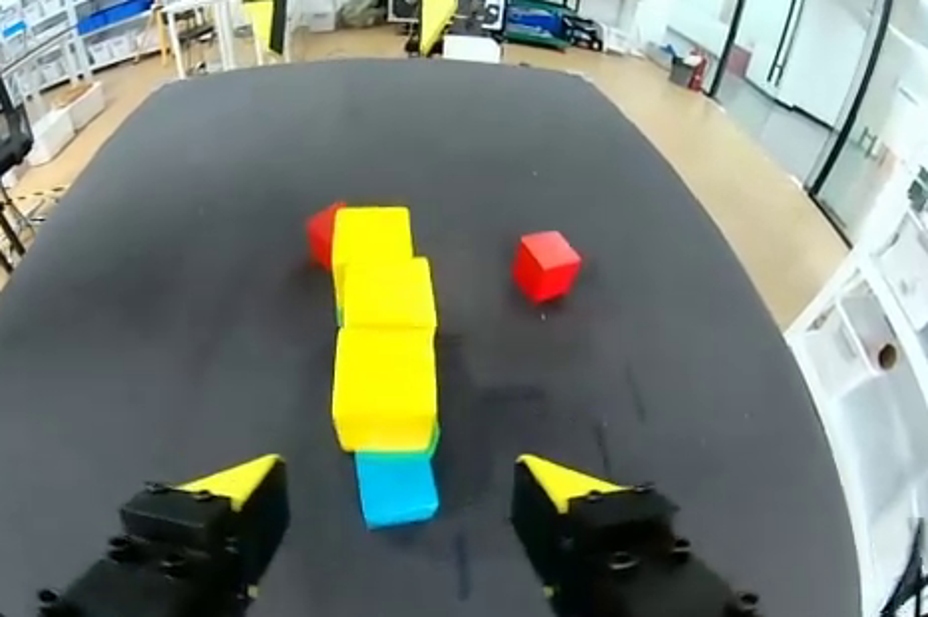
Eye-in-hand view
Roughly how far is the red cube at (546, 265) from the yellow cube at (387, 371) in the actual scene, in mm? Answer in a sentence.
The yellow cube at (387, 371) lies at a distance from the red cube at (546, 265) of about 150mm.

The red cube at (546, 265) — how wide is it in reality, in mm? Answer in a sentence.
The red cube at (546, 265) is roughly 41mm across.

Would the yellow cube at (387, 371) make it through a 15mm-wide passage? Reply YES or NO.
NO

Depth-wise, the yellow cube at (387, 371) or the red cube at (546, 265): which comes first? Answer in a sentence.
From the camera's viewpoint, the closer of the yellow cube at (387, 371) and the red cube at (546, 265) is the yellow cube.

